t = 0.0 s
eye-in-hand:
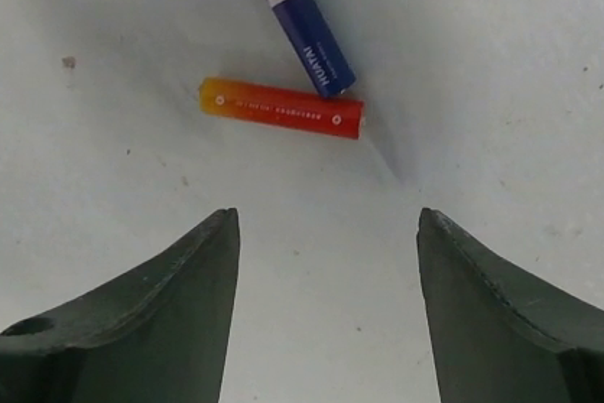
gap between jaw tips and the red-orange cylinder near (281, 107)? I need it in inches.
1.3
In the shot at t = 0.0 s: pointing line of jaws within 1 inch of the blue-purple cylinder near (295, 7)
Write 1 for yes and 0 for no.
0
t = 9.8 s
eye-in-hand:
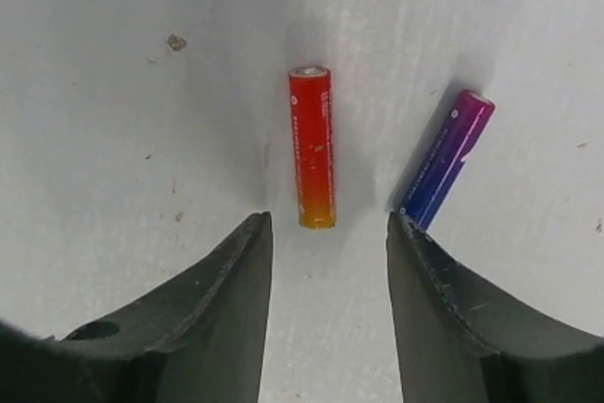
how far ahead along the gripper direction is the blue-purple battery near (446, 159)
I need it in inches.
0.6
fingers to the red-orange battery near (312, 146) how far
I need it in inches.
0.9
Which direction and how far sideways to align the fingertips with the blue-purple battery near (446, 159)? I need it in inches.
1.3 to the right
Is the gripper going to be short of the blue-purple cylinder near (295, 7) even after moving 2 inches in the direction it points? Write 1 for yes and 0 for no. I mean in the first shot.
0
